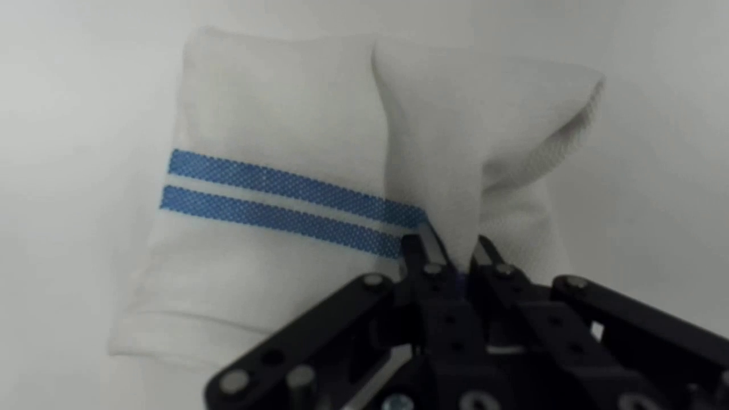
Has the spot at 424,269 got more than 80 mm of space between it and the camera? Return JSON. -> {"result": true}
How far away from the viewer does the spot at 108,287 sit, in mm? Return JSON. -> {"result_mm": 210}
Tell me how far into the scene the spot at 237,118 sits, measured from the camera. Measure in mm. Return JSON. -> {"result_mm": 174}
which of the spot at 314,29 and the spot at 433,163 does the camera see from farther away
Return JSON. -> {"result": "spot at 314,29"}
closer to camera: the spot at 27,318 or the spot at 319,199? Return JSON. -> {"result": "spot at 319,199"}
